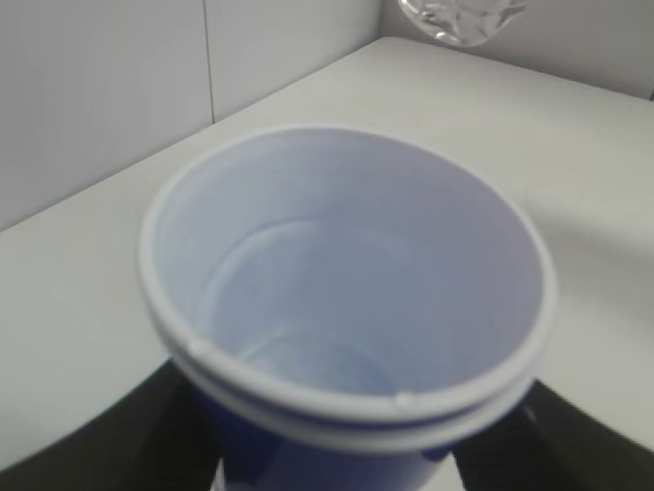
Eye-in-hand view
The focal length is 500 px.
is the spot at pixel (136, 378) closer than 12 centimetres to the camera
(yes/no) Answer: No
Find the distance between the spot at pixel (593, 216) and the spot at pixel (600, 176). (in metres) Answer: 0.077 metres
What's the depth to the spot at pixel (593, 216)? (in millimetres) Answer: 406 millimetres
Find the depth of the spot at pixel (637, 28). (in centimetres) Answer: 60.7 centimetres
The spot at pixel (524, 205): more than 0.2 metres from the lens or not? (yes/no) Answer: Yes
